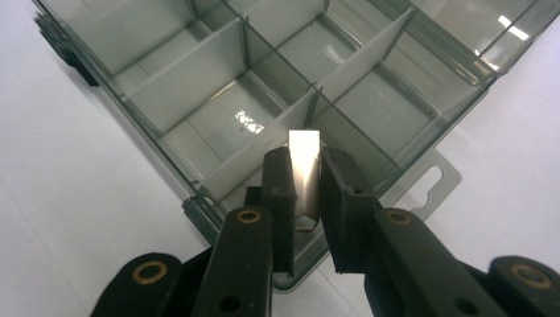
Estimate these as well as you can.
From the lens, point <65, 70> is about 166 mm away.
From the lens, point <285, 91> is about 148 mm away.
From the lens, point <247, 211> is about 72 mm away.
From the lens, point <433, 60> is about 172 mm away.
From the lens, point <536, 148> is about 159 mm away.
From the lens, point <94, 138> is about 155 mm away.
